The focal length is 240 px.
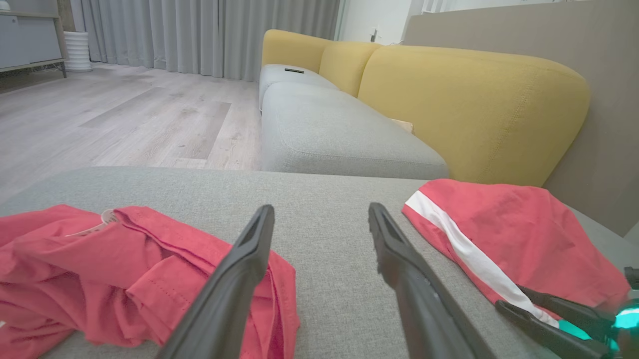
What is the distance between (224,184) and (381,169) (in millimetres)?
469

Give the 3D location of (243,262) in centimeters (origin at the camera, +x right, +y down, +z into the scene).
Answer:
(-2.3, 2.2, 7.3)

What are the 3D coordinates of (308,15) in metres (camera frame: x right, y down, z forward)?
(-0.135, -2.278, 3.123)

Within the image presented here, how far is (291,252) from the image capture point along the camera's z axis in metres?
0.258

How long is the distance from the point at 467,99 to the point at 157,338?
3.096 feet

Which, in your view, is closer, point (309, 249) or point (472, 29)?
point (309, 249)

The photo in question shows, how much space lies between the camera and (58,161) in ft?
3.152

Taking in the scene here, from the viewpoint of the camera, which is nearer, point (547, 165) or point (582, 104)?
point (582, 104)

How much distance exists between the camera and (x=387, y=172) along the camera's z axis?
0.706 meters

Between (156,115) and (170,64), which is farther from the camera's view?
(170,64)

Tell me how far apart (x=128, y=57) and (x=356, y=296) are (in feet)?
13.154

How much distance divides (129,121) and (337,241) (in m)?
1.700

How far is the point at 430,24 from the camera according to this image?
1432 millimetres

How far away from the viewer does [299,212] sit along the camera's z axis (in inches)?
12.68

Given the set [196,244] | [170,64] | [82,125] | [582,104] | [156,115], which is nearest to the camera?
[196,244]

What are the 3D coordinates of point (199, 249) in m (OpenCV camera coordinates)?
(-0.091, 0.045, 0.184)

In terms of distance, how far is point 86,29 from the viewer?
8.707ft

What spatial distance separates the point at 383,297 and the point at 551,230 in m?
0.225

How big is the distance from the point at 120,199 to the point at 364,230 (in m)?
0.304

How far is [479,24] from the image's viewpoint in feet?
3.589

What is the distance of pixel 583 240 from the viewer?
0.282 metres

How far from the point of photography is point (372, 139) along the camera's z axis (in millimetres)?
746

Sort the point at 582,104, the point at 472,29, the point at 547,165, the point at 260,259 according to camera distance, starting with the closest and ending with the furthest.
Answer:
the point at 260,259
the point at 582,104
the point at 547,165
the point at 472,29
